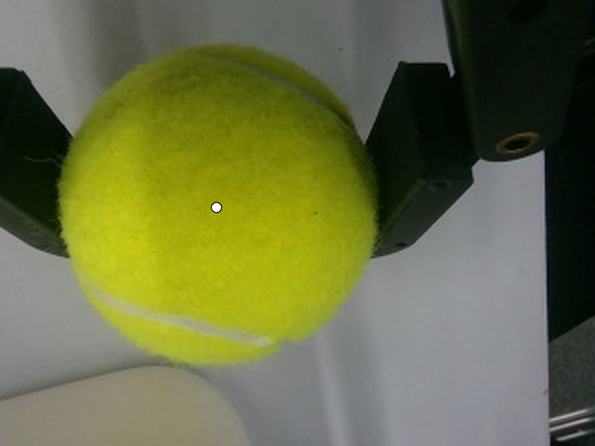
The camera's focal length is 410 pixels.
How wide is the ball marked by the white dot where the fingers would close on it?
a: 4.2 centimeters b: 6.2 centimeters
b
